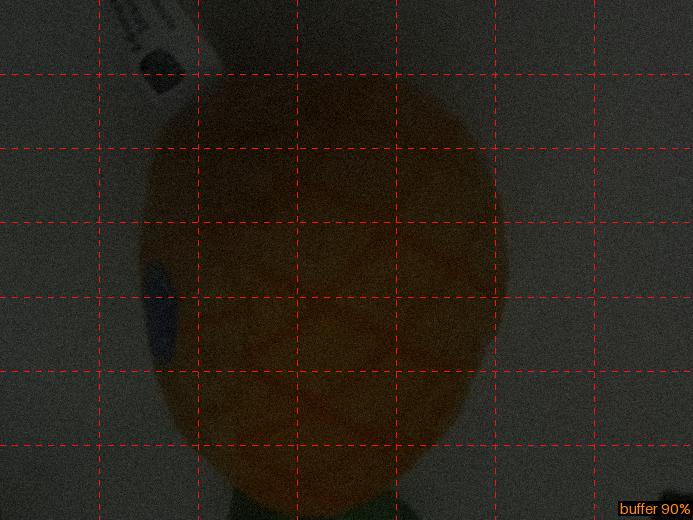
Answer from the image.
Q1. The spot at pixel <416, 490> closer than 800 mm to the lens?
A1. Yes

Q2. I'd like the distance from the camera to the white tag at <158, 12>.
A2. 274 mm

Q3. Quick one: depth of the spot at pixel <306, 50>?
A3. 304 mm

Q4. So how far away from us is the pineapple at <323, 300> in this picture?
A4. 241 mm

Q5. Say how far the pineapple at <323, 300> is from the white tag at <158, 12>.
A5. 80 mm

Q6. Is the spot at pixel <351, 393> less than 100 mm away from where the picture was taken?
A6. No

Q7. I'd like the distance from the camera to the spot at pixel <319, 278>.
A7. 240 mm

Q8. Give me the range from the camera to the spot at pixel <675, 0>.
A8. 296 mm

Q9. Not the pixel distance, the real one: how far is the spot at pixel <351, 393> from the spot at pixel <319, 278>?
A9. 26 mm

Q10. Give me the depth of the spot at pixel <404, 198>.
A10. 249 mm

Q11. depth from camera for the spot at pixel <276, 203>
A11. 239 mm

